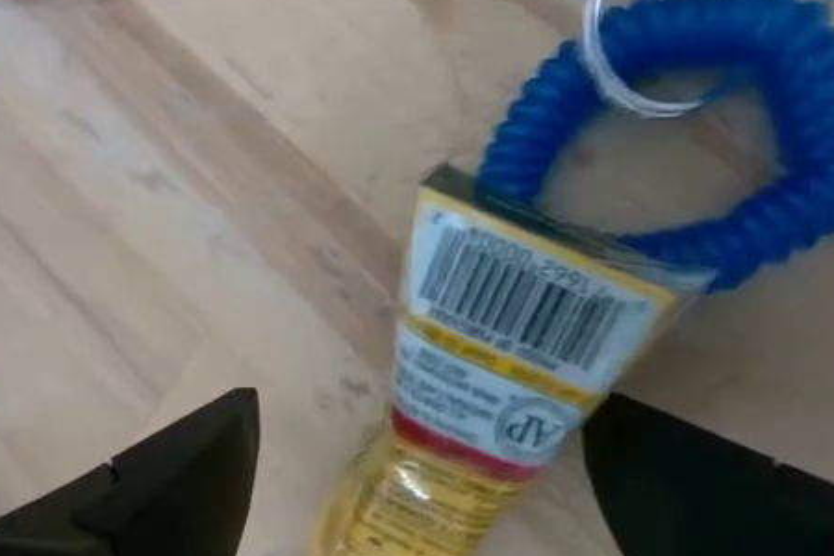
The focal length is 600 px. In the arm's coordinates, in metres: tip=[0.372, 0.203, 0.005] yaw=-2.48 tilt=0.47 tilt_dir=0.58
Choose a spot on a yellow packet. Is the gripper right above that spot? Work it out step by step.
Yellow packet: pixel (480, 390)
Spot straight below the gripper: (420, 410)
Offset right in the image: about 0.016 m
Offset up in the image: about 0.016 m
Image right, in the arm's axes = (cos(yaw), sin(yaw)) = (cos(-2.48), sin(-2.48)) = (-0.789, -0.614)
Image up, in the arm's axes = (-sin(yaw), cos(yaw)) = (0.614, -0.789)
Move = offset right * image right + offset up * image up = 0.016 * (-0.789, -0.614) + 0.016 * (0.614, -0.789) = (-0.003, -0.022) m
New position = tip + move = (0.372, 0.203) + (-0.003, -0.022) = (0.369, 0.181) m
Length of the move = sqrt((-0.003)^2 + (-0.022)^2) = 0.022 m
Lined up (within 0.02 m)? 0.022 >= 0.02, so no
